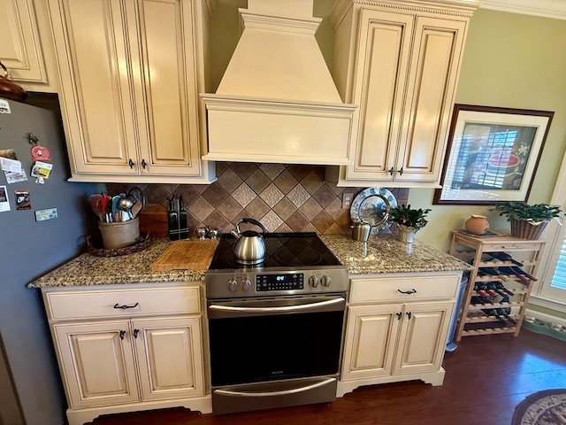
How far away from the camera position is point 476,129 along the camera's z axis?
197cm

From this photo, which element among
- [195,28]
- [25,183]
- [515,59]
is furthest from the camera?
[515,59]

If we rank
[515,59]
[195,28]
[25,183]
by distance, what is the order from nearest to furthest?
[25,183] < [195,28] < [515,59]

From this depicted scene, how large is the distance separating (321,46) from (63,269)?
7.32 feet

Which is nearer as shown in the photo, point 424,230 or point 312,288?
point 312,288

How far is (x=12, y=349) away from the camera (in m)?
1.01

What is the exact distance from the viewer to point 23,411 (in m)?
1.05

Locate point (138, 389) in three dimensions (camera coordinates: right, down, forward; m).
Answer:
(-0.86, 1.05, 1.33)

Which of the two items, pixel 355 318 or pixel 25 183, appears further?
pixel 355 318

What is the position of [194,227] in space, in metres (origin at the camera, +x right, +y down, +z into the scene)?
(-0.71, 0.12, 1.79)

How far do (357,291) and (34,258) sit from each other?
68.6 inches

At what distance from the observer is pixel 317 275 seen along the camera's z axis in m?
1.26

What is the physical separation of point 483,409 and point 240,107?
98.3 inches

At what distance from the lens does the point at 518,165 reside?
2.08 m

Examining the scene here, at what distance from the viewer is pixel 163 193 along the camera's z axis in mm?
1710

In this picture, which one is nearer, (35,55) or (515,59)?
(35,55)

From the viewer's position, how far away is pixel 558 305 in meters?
2.25

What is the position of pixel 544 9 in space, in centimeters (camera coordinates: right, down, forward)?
(211, -164, 180)

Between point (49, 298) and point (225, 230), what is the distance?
103 cm

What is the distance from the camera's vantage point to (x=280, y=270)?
1.24 m

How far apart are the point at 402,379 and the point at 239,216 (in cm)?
169

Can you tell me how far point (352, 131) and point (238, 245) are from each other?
103 cm

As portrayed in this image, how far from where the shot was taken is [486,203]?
7.03 feet
